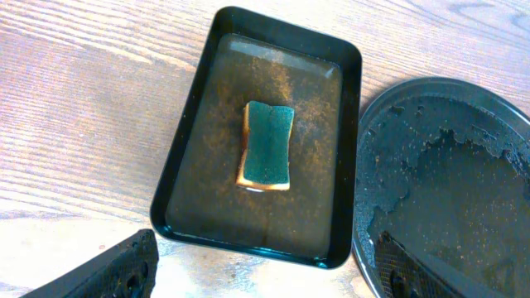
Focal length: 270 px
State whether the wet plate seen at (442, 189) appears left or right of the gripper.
right
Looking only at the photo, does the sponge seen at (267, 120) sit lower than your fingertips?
no
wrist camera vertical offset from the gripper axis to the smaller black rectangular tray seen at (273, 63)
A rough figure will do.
up: 2 cm
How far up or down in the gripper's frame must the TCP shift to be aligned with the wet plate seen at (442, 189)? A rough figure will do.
down: 12 cm
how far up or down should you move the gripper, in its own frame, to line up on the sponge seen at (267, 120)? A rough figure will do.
down: 3 cm
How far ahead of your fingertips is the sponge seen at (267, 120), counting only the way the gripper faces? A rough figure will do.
20 cm
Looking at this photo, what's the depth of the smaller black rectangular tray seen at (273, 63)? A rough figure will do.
35 cm
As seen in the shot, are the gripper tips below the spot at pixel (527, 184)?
yes
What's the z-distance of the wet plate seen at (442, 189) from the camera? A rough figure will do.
34 cm
